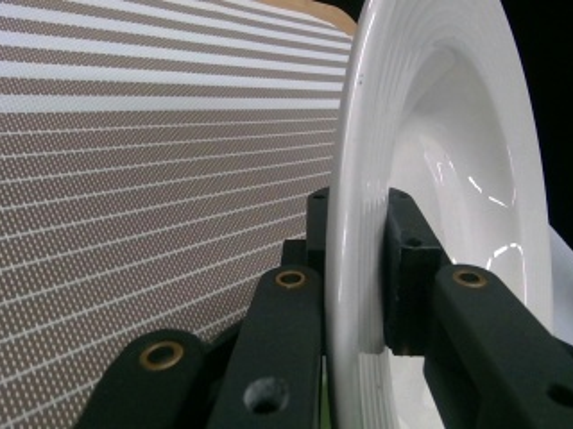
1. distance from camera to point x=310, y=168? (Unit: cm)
It's about 27.8 centimetres away.
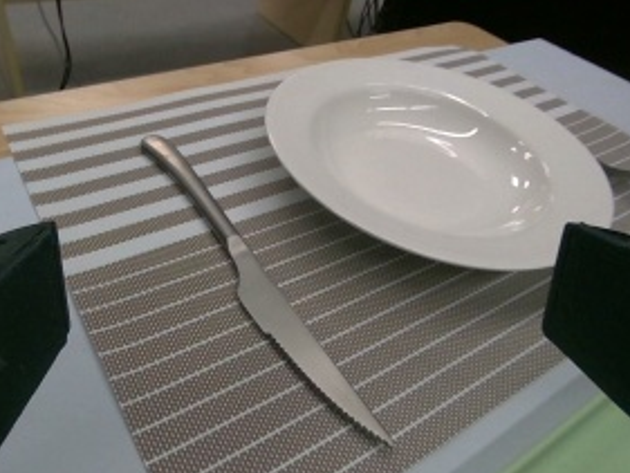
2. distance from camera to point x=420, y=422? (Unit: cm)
It's about 21.7 centimetres away.
